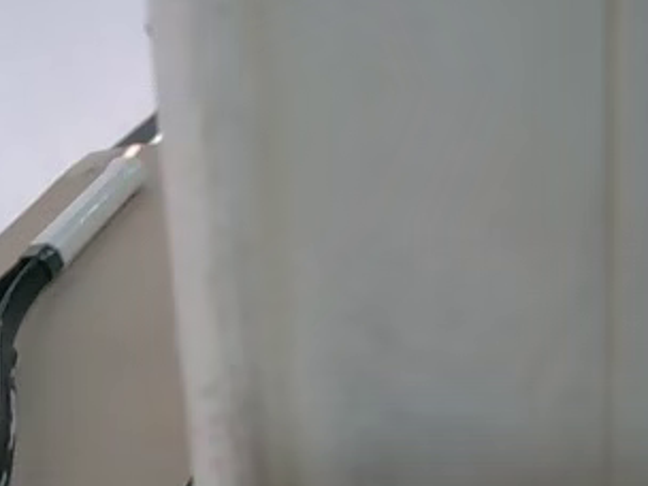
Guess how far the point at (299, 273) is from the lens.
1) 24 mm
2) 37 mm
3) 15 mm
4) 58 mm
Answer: 4) 58 mm
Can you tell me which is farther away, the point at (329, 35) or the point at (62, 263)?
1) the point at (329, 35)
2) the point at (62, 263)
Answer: 2) the point at (62, 263)
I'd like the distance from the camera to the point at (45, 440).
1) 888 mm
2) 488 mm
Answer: 2) 488 mm
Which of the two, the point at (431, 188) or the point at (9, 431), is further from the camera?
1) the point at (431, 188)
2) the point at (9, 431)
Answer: 2) the point at (9, 431)
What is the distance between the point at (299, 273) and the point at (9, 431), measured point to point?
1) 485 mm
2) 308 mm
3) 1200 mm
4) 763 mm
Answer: 1) 485 mm
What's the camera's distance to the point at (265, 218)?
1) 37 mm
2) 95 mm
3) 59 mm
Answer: 3) 59 mm
